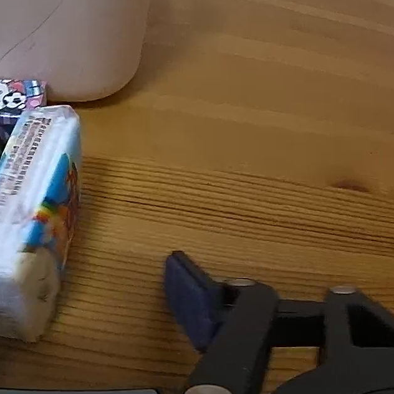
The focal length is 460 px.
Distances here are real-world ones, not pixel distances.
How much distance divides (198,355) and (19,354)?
60 millimetres

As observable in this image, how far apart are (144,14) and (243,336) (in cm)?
15.6

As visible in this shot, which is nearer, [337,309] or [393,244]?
[337,309]

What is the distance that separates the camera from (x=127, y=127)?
8.58 inches

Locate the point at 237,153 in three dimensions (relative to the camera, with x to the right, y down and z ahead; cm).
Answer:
(1.9, -2.0, 22.2)

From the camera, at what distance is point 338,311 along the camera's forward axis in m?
0.091

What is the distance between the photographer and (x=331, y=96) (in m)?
0.270

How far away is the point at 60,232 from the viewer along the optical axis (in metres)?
0.141

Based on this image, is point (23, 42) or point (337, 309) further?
point (23, 42)

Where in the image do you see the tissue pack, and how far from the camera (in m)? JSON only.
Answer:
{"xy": [23, 225], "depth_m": 0.122}

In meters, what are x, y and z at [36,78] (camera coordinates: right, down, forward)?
(-0.069, -0.052, 0.192)

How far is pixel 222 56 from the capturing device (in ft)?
0.897

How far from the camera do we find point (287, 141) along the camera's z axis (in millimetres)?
235

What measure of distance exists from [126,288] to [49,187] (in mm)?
52

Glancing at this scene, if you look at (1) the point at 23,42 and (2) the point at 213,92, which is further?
(2) the point at 213,92

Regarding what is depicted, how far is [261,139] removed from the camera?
9.10 inches

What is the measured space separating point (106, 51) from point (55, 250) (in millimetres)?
96

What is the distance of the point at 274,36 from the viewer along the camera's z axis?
303 mm
